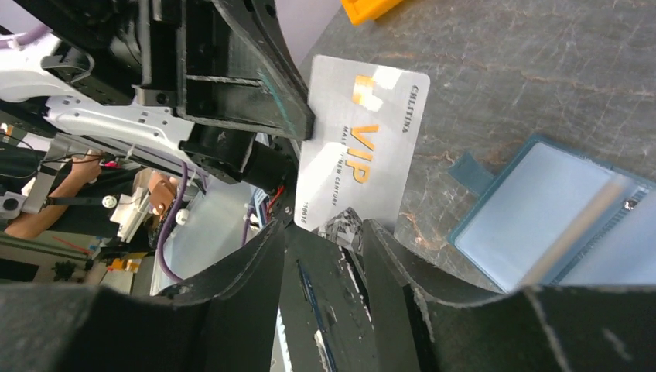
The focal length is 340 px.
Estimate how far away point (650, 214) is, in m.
0.181
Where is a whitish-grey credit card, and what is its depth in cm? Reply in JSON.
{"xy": [367, 97], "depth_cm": 13.8}
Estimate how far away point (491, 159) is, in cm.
27.0
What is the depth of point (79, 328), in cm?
3.2
